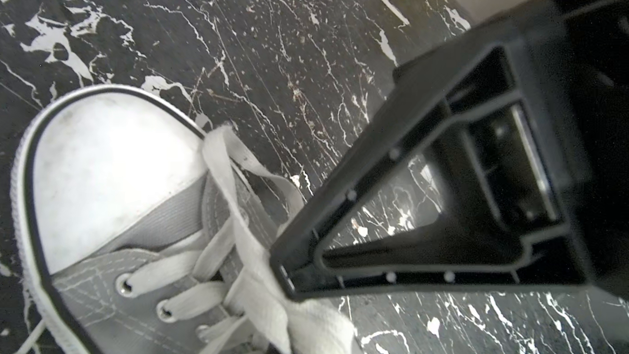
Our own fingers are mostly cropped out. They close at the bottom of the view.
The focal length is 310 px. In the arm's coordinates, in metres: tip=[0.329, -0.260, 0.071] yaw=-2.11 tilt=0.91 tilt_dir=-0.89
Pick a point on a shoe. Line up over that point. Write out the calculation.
Shoe: pixel (145, 226)
Going straight down, the gripper lands at: (240, 335)
Offset right in the picture ≈ -0.048 m
Offset up in the picture ≈ 0.038 m
Picture right, in the arm's axes = (cos(yaw), sin(yaw)) = (cos(-2.11), sin(-2.11)) = (-0.513, -0.858)
Picture up, in the arm's axes = (-sin(yaw), cos(yaw)) = (0.858, -0.513)
Move = offset right × picture right + offset up × picture up = -0.048 × (-0.513, -0.858) + 0.038 × (0.858, -0.513) = (0.057, 0.022) m
Target = tip + move = (0.329, -0.260) + (0.057, 0.022) = (0.386, -0.238) m
Length of the move = √(0.057² + 0.022²) = 0.061 m
Lined up to begin with (within 0.02 m)? 0.061 ≥ 0.02, so no
